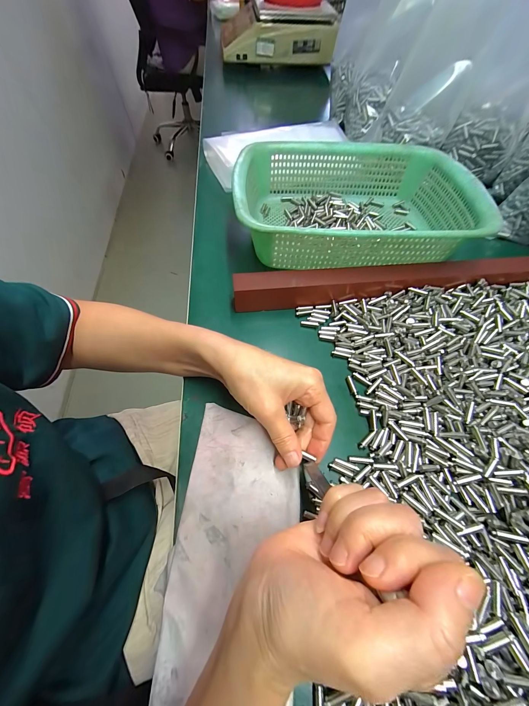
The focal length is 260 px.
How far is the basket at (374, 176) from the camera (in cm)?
34.6
